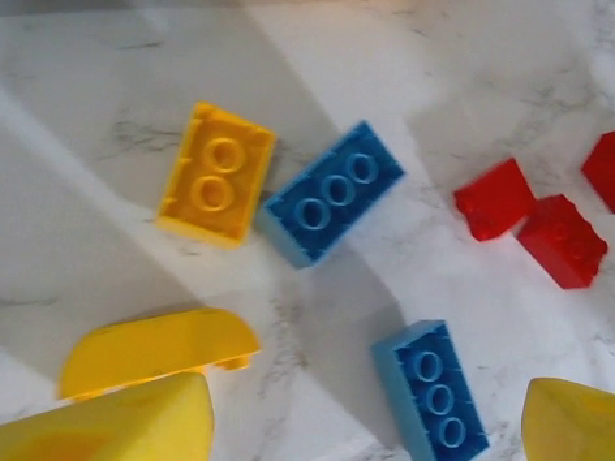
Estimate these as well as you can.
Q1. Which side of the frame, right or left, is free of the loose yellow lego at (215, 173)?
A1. right

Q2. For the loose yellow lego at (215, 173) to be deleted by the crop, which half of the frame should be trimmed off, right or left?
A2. left

